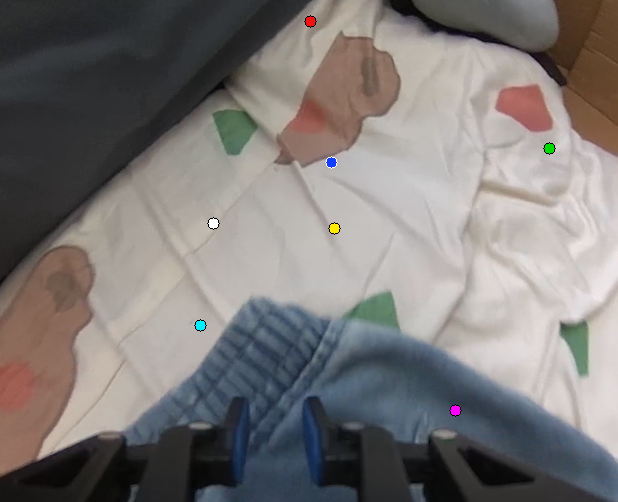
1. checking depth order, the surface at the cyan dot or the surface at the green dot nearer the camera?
The surface at the cyan dot
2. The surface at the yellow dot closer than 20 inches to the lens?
Yes
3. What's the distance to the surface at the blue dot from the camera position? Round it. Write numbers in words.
Eleven inches
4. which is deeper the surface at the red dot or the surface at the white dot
The surface at the red dot
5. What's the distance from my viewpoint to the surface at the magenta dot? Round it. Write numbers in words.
Seven inches
